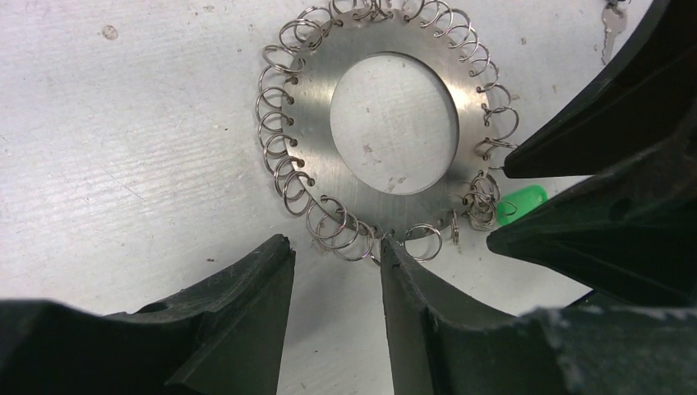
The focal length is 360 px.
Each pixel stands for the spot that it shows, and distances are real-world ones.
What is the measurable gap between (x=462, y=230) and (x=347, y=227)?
0.079 meters

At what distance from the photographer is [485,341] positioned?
0.043 m

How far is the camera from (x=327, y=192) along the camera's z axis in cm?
19.8

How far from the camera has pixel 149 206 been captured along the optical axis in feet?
0.547

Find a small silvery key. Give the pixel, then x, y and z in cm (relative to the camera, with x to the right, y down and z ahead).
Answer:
(609,20), at (21.8, -15.1, 29.2)

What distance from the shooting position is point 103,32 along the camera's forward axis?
0.537 feet

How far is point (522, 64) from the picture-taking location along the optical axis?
255mm

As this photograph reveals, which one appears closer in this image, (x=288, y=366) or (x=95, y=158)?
(x=95, y=158)

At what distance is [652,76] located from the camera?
136 millimetres

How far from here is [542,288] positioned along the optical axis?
0.251 meters

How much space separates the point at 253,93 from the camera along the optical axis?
0.612 feet

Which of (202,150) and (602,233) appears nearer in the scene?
(602,233)

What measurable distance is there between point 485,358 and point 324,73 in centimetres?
18.5

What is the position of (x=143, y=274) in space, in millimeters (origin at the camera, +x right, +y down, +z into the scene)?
(-95, 34, 164)

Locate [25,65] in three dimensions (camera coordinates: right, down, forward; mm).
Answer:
(-139, -59, 153)

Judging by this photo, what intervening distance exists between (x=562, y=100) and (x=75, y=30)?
1.007ft

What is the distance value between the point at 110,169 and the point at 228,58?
0.079 meters

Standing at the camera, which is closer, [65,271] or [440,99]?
[65,271]
